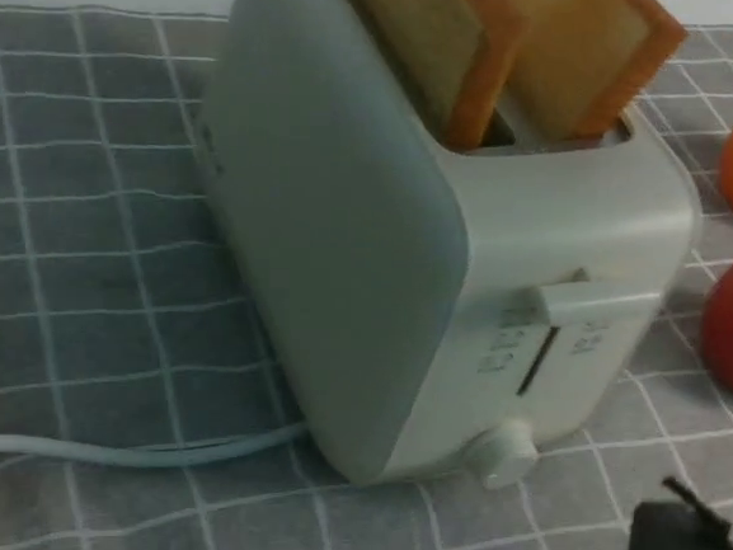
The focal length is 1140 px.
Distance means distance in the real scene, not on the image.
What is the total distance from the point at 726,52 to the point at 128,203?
500mm

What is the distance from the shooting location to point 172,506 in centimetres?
46.8

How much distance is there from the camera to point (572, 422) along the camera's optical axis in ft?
1.663

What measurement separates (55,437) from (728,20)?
0.645m

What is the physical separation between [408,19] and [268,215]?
114 mm

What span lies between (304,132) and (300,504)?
0.156 m

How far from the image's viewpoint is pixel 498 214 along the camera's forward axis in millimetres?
400

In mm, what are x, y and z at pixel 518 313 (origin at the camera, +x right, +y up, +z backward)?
(56, -14, -421)

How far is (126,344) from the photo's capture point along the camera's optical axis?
0.522 m

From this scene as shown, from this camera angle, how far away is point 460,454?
1.580 feet

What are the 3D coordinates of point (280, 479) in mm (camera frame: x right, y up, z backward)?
(-37, -88, -491)

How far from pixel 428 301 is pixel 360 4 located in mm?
138

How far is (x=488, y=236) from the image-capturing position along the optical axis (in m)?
0.395

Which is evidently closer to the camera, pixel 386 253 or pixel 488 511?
pixel 386 253

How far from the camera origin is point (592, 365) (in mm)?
476

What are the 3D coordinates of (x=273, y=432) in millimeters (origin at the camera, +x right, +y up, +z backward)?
(-41, -70, -506)

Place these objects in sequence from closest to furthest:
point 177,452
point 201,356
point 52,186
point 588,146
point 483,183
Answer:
point 483,183 < point 588,146 < point 177,452 < point 201,356 < point 52,186

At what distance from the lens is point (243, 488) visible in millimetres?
482

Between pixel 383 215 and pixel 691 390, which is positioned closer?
pixel 383 215

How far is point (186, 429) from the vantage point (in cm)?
50.0

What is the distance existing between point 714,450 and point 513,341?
201 mm

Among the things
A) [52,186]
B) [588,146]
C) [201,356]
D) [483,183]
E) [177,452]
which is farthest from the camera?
[52,186]

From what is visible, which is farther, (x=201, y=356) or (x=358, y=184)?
(x=201, y=356)
